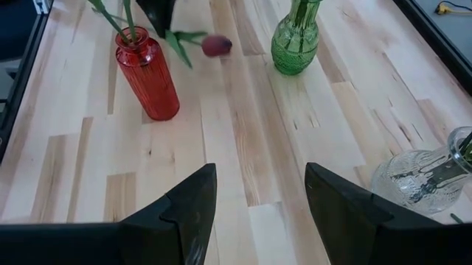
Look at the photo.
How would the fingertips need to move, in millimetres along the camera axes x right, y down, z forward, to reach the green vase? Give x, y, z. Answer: (69, -146, 245)
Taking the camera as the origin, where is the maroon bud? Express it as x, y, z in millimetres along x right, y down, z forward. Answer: (-41, -158, 423)
